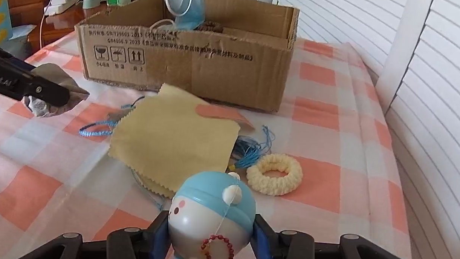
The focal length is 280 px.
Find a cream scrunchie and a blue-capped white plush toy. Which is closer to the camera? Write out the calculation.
Cream scrunchie: pixel (272, 187), depth ≈ 21.1 cm
Blue-capped white plush toy: pixel (213, 204), depth ≈ 12.2 cm
Compare the depths: 12.2 < 21.1
Closer: blue-capped white plush toy
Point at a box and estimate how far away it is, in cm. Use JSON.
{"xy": [239, 66], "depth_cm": 26.6}
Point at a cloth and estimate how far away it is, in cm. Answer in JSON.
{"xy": [8, 180], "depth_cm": 20.4}
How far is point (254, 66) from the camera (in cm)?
26.2
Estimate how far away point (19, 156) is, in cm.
22.7
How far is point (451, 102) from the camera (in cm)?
25.3
